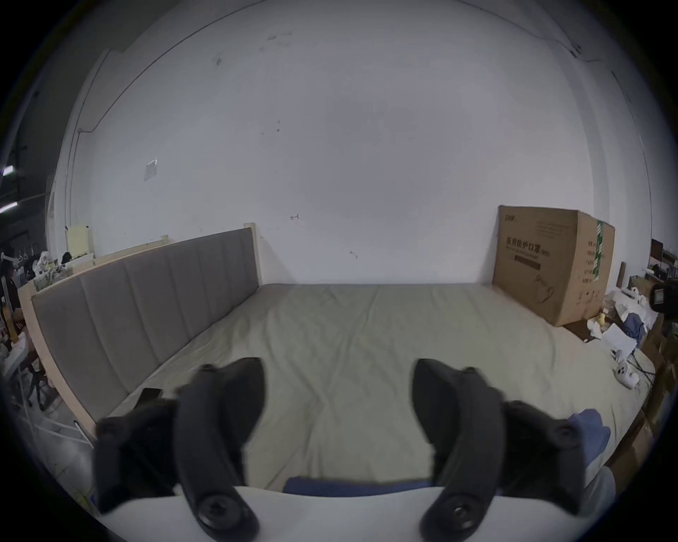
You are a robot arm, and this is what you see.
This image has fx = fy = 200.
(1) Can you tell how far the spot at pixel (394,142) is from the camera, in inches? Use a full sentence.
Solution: The range from the camera to the spot at pixel (394,142) is 36.6 inches.
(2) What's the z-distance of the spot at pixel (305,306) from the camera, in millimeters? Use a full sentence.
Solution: The camera sees the spot at pixel (305,306) at a depth of 877 millimeters.
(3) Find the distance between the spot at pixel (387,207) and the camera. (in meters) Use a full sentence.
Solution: From where the picture was taken, the spot at pixel (387,207) is about 1.045 meters away.
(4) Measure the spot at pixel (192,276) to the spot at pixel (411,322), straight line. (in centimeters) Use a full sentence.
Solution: The 3D distance between the spot at pixel (192,276) and the spot at pixel (411,322) comes to 84.2 centimeters.
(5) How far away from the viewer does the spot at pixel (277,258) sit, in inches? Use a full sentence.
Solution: The depth of the spot at pixel (277,258) is 46.9 inches.
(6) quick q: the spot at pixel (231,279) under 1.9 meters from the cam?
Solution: yep
